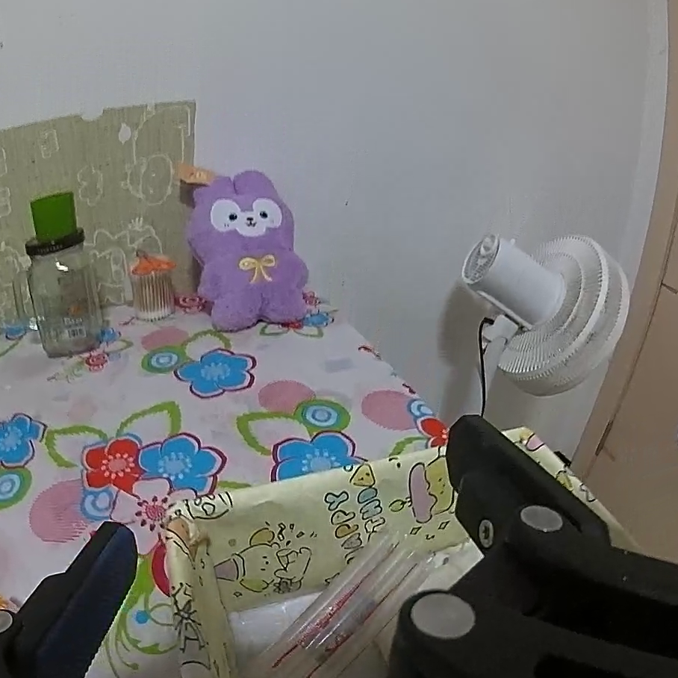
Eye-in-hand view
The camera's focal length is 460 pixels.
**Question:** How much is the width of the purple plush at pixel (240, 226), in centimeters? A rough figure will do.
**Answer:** Around 12 centimeters.

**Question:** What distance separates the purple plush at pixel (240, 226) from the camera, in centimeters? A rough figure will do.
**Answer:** Around 52 centimeters.

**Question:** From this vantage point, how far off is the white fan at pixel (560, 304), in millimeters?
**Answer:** Around 638 millimeters.

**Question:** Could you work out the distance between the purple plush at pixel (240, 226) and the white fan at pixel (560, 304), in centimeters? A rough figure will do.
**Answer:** Around 49 centimeters.

